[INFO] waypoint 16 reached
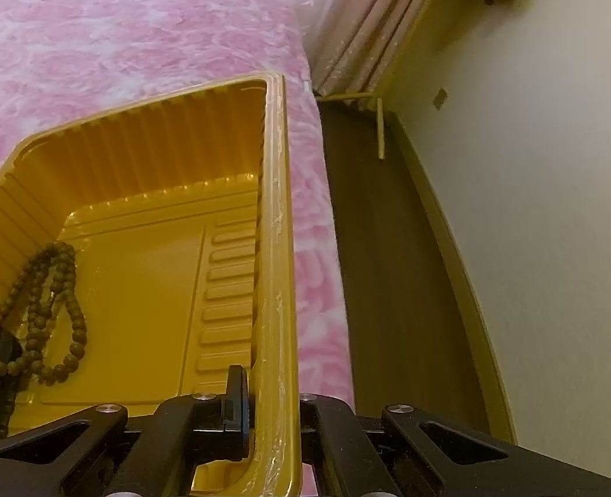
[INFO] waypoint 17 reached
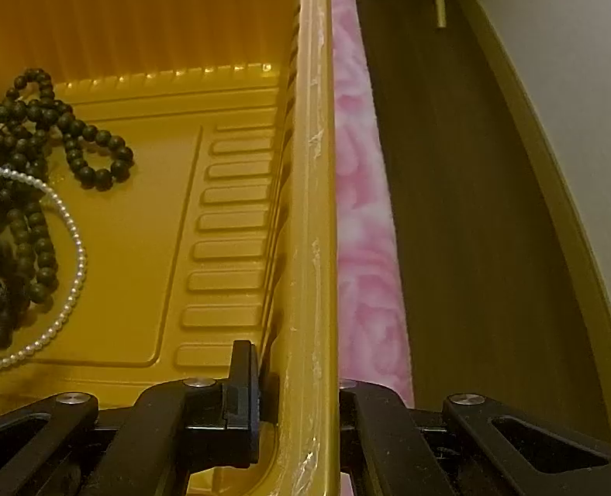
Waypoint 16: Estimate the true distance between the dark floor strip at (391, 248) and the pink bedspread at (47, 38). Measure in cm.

120.9

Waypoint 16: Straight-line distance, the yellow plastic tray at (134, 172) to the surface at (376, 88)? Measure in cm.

181.1

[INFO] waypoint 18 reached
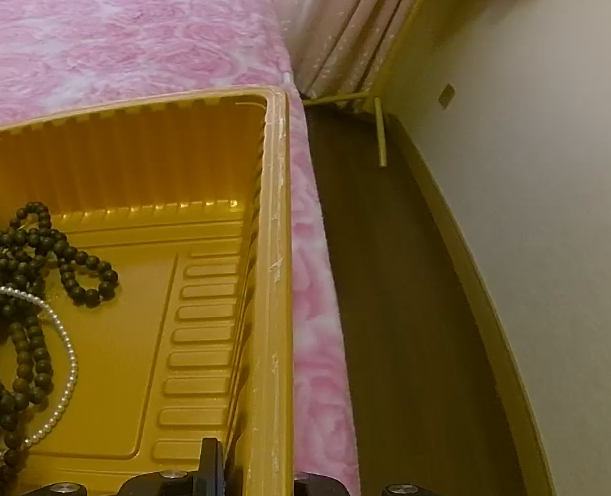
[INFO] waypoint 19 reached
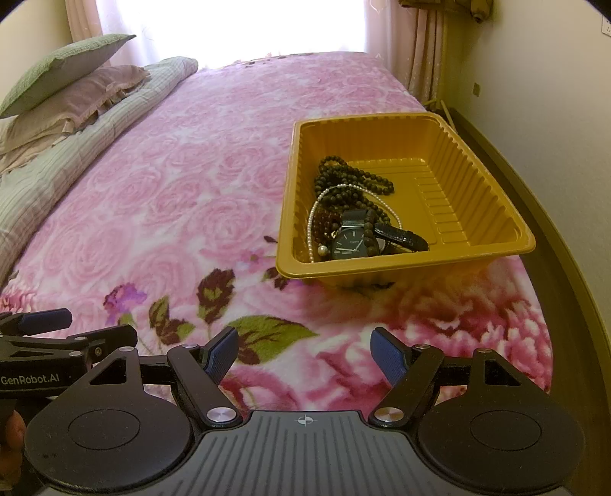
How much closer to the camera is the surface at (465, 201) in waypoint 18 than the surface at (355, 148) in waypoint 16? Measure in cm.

24.6

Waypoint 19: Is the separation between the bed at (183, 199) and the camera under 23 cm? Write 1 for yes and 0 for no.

0

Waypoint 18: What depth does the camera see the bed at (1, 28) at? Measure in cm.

55.0

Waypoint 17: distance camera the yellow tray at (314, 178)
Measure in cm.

13.6

